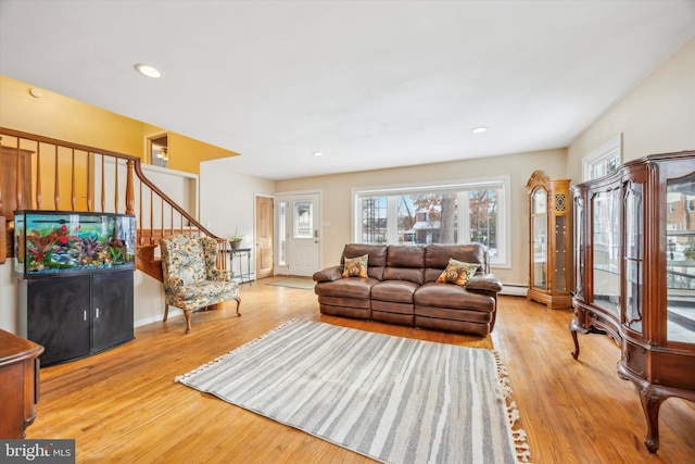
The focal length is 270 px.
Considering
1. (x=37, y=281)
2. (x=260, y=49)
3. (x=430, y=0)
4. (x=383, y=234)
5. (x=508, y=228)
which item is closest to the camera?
(x=430, y=0)

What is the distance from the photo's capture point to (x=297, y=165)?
5.13 meters

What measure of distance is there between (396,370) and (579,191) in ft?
6.90

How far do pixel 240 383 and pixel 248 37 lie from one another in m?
2.37

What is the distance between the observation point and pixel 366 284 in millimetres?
3453

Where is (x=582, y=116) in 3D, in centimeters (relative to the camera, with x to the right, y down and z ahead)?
(257, -126, 297)

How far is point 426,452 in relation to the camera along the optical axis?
1.39 metres

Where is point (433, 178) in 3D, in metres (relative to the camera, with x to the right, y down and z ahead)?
(1.60, -0.98, 5.03)

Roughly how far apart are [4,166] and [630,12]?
7.18 metres

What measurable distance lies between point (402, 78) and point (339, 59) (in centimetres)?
56

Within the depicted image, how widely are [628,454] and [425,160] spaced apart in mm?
4152

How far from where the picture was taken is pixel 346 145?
3893 mm

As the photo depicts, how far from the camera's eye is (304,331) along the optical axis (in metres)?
2.98

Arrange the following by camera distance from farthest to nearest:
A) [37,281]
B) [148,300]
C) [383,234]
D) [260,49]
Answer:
1. [383,234]
2. [148,300]
3. [37,281]
4. [260,49]

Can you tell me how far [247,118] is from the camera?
3.00 meters

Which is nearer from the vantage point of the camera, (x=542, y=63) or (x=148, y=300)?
(x=542, y=63)

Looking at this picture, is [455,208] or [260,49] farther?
[455,208]

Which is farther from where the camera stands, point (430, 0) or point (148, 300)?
point (148, 300)

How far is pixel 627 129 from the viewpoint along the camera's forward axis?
8.24 ft

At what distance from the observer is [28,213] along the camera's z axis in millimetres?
2176

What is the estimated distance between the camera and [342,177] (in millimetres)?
5871

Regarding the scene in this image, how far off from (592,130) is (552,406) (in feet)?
10.5

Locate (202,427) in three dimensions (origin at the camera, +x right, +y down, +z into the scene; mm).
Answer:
(-840, 1132, 1576)
